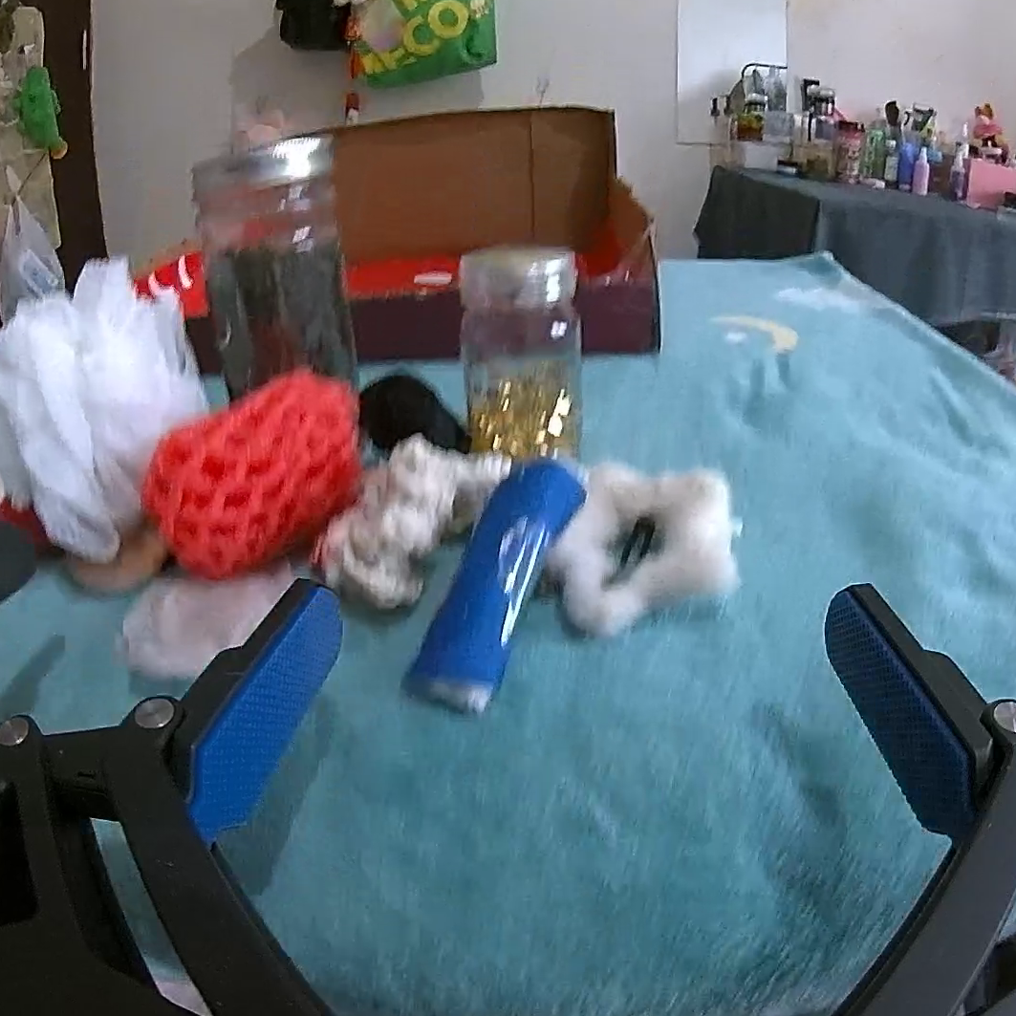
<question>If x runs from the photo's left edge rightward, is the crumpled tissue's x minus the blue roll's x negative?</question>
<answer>yes</answer>
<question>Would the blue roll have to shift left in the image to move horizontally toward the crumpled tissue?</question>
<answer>yes</answer>
